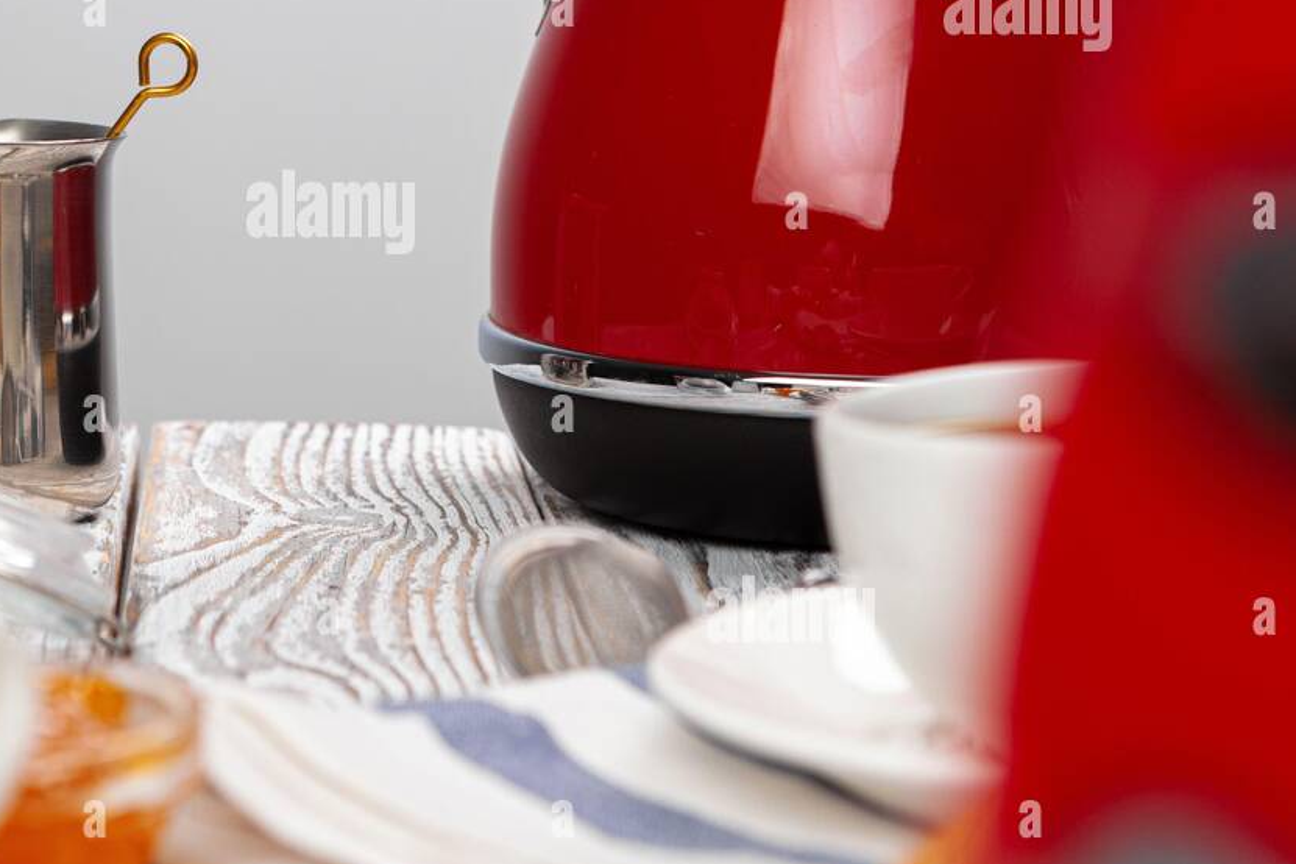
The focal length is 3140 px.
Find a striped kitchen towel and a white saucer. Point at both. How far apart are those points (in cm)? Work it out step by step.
Striped kitchen towel: pixel (506, 799), depth ≈ 60.4 cm
White saucer: pixel (817, 699), depth ≈ 63.9 cm
Offset in the image plane ≈ 6.7 cm
Depth offset = 63.9 - 60.4 = 3.5 cm
Distance = sqrt(offset in the image plane^2 + depth offset^2) = sqrt(6.7^2 + 3.5^2) = 7.6 cm
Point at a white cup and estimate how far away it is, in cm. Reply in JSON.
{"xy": [945, 516], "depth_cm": 59.8}
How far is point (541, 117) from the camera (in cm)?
94.0
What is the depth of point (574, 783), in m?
0.613
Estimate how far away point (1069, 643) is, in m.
0.484
